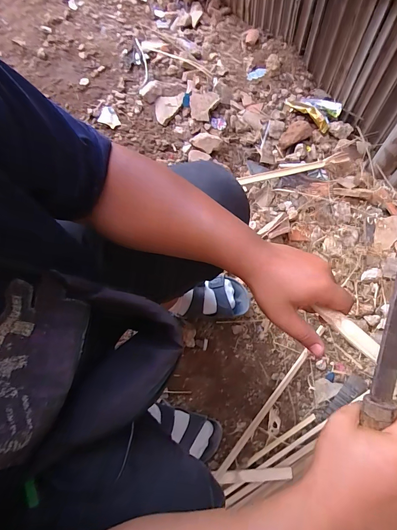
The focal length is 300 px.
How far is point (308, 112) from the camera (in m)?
0.90
